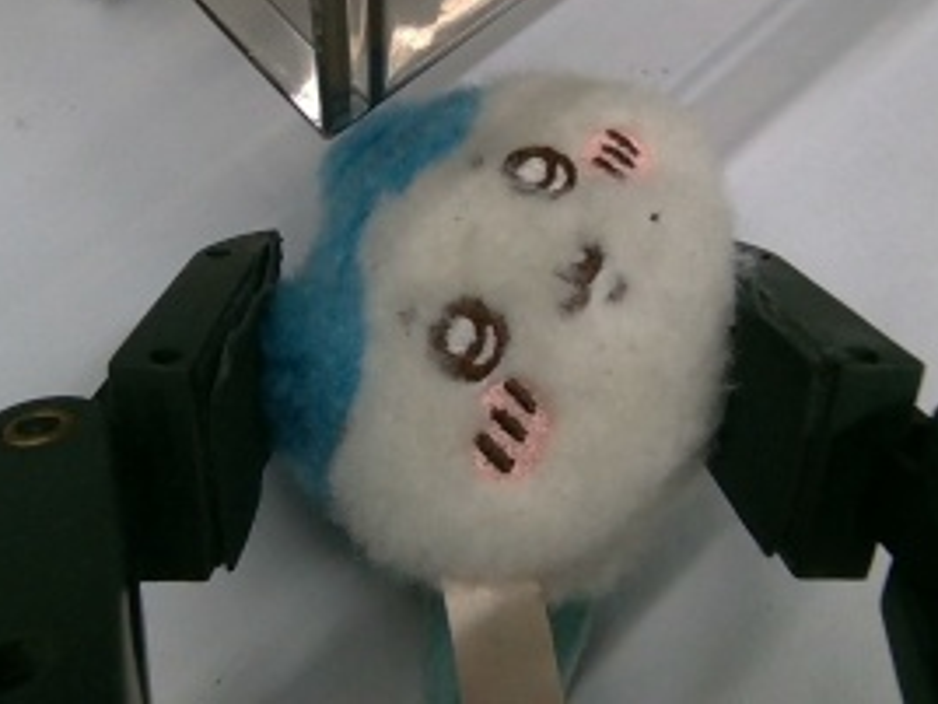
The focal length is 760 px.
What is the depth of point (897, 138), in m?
0.123
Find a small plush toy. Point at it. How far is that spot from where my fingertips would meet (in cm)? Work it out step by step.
Where the fingertips would meet: at (498, 297), depth ~ 11.2 cm
Small plush toy: at (498, 320), depth ~ 6.7 cm
Forward = object depth - fingertip depth = 6.7 - 11.2 = -4.5 cm
Right of the fingertips ~ -0.4 cm
Down from the fingertips ~ 0.1 cm
Total distance = sqrt(forward**2 + right**2 + down**2) = sqrt((-4.5)**2 + (-0.4)**2 + 0.1**2) = 4.5 cm
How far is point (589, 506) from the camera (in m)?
0.066
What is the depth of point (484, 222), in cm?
7.0
